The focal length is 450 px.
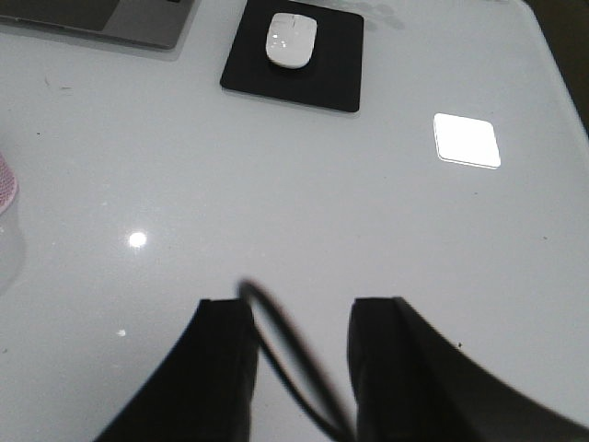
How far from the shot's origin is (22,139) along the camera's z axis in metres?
0.44

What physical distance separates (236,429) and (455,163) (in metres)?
0.47

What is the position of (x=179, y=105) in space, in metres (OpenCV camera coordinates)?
(-0.122, -0.114, 0.494)

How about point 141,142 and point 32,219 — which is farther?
point 141,142

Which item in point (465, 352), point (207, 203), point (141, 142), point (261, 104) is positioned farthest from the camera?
point (261, 104)

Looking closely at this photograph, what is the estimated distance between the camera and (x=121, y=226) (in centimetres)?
39.7

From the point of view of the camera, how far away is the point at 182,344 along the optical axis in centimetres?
9.0

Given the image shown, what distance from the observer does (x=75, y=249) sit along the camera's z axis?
0.38 meters

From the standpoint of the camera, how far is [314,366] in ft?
1.14

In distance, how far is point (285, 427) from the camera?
0.32 meters

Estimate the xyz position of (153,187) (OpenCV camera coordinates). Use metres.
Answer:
(-0.130, -0.022, 0.425)

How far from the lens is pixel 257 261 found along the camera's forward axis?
39.5cm

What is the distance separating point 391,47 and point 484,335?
1.316ft

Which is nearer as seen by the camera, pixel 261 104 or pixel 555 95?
pixel 261 104

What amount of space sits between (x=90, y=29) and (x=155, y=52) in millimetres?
77

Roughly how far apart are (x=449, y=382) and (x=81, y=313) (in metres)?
0.33

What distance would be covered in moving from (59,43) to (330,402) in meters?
0.48

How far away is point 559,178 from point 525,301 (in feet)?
0.59

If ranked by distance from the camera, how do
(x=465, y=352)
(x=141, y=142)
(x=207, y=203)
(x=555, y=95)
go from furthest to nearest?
(x=555, y=95) > (x=141, y=142) > (x=207, y=203) > (x=465, y=352)

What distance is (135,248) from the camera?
386 millimetres

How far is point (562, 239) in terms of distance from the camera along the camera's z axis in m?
0.46

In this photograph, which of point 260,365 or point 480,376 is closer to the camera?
point 480,376

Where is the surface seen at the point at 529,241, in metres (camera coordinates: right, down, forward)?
(0.235, 0.031, 0.451)
